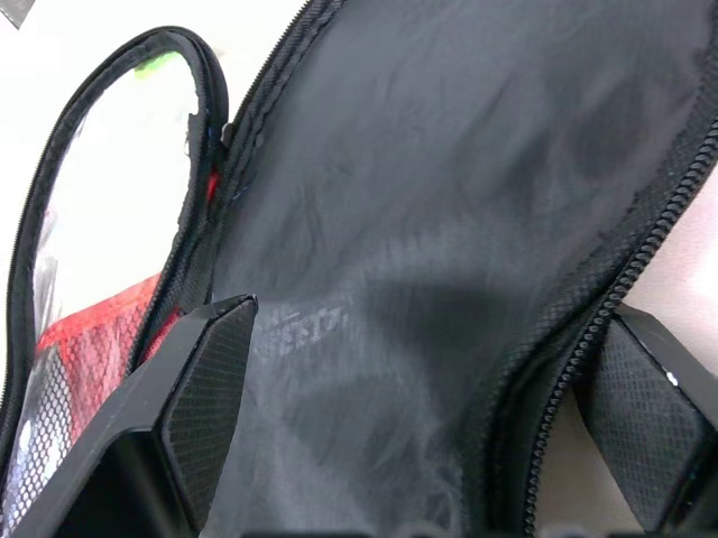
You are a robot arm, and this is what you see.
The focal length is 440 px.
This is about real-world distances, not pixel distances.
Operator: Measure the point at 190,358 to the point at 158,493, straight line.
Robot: about 0.020 meters
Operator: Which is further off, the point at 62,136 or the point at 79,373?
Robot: the point at 62,136
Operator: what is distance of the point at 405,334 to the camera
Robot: about 0.111 meters
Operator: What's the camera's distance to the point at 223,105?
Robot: about 0.179 meters
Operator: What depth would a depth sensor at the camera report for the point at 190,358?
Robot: about 0.072 meters
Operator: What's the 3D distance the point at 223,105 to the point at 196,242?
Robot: about 0.059 meters
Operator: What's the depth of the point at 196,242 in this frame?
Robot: about 0.163 meters
